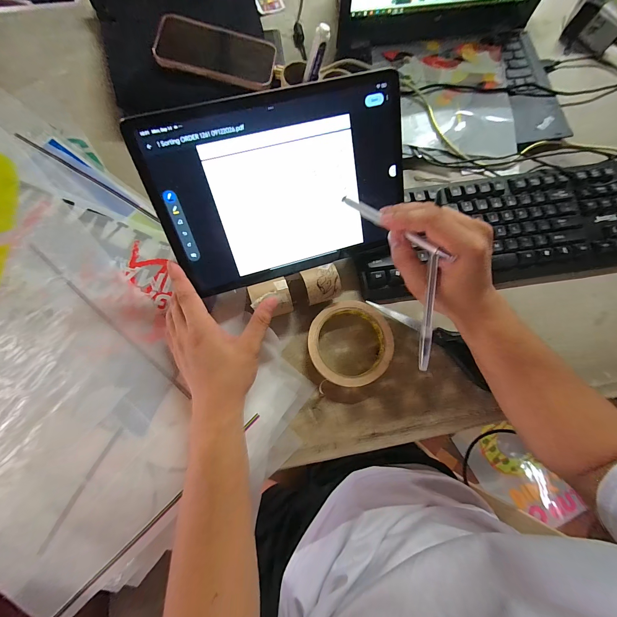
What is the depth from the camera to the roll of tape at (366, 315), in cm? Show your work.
Opposite edges: (307, 344), (394, 344)
Physical size across the line of sight ≈ 10.1 cm
Size in pixels = 394 - 307 = 87 px
Focal length ≈ 270 px
Distance = focal length · physical size / size in pixels = 270 · 10.1 / 87 = 31.3 cm
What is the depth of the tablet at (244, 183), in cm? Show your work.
Opposite edges: (131, 160), (401, 108)
Physical size across the line of sight ≈ 27.4 cm
Size in pixels = √((401 - 131)² + (160 - 108)²) = 275 px
Distance = focal length · physical size / size in pixels = 270 · 27.4 / 275 = 26.9 cm
